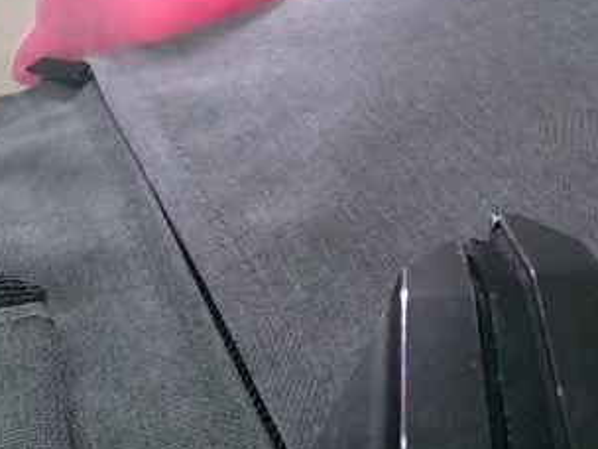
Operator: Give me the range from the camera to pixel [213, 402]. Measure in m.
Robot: Around 0.103 metres.
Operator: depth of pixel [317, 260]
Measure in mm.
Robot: Around 118 millimetres.
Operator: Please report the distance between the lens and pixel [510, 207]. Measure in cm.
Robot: Around 11.7 centimetres.
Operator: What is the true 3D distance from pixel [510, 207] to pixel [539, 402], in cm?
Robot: Around 6.1 centimetres.
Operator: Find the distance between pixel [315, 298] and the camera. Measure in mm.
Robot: Around 112 millimetres.
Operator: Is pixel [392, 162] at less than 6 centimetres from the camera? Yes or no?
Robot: No.
